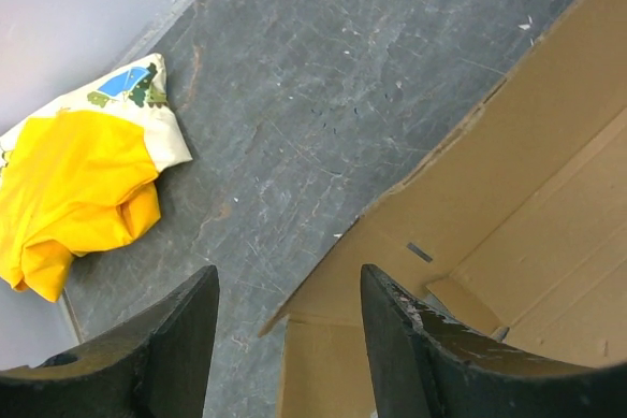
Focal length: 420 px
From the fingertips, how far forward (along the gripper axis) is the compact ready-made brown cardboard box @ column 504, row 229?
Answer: 0.122 metres
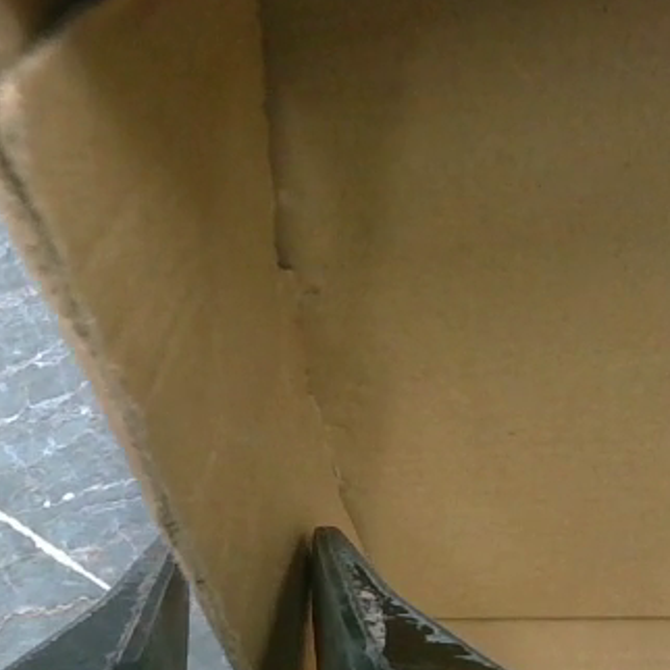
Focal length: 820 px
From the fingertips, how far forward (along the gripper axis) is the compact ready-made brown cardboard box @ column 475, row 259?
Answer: 0.031 metres
